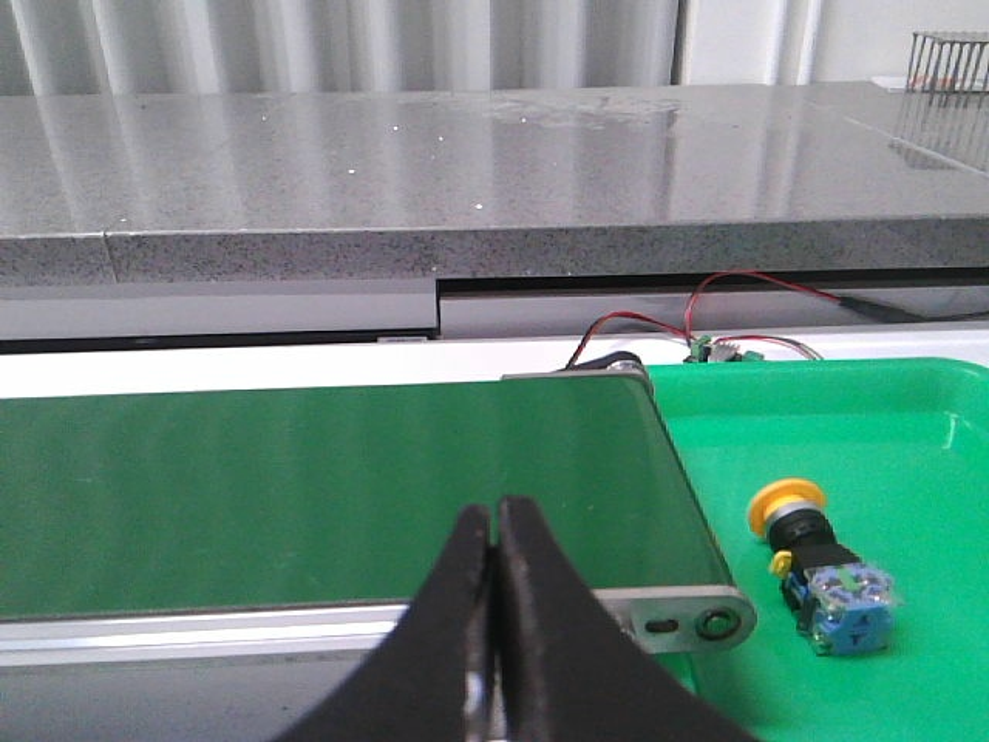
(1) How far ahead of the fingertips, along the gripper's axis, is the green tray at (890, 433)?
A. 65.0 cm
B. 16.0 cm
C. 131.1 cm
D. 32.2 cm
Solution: D
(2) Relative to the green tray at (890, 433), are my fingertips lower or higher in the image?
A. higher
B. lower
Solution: B
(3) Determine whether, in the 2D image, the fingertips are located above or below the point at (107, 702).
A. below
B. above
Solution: B
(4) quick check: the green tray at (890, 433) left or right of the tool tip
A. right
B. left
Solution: A
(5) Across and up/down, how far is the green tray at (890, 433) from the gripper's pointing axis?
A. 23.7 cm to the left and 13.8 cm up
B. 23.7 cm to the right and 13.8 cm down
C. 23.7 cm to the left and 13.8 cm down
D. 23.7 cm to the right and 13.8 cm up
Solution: B
